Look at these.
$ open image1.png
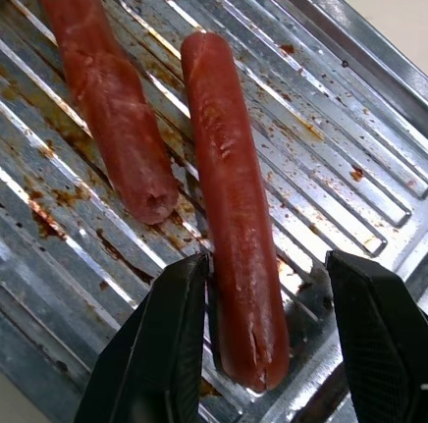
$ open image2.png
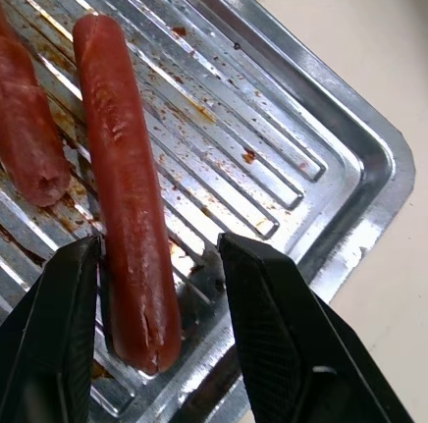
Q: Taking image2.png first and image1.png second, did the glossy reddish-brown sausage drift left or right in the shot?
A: right
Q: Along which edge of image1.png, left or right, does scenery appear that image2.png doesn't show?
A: left
